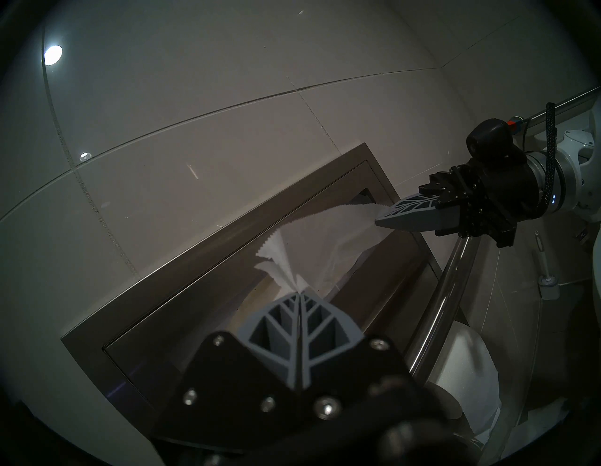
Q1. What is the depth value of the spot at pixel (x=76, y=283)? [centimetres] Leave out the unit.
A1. 15.0

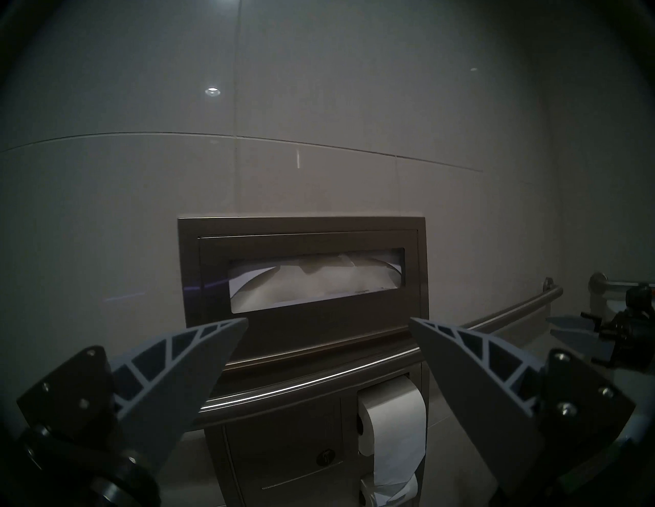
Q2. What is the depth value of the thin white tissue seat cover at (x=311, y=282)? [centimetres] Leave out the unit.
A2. 40.2

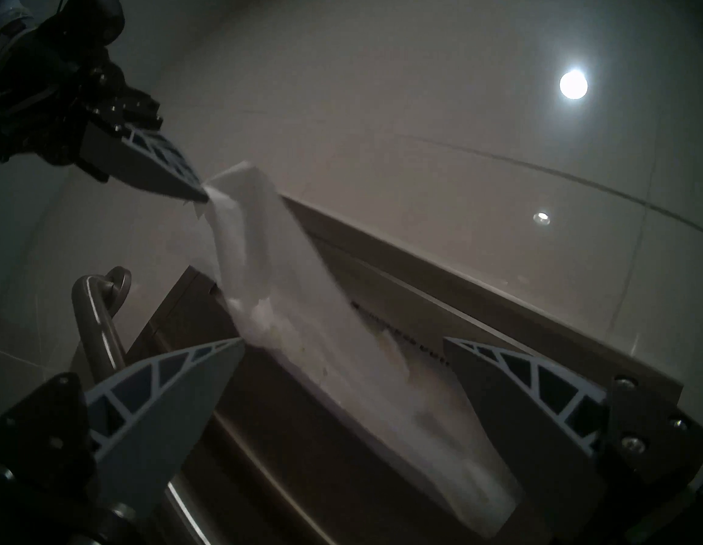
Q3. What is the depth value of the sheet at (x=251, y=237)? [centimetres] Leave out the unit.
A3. 19.7

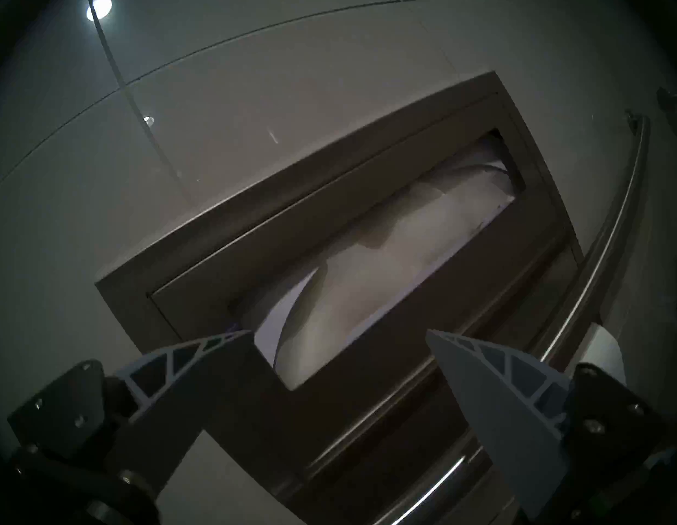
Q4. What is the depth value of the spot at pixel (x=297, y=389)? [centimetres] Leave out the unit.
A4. 18.5

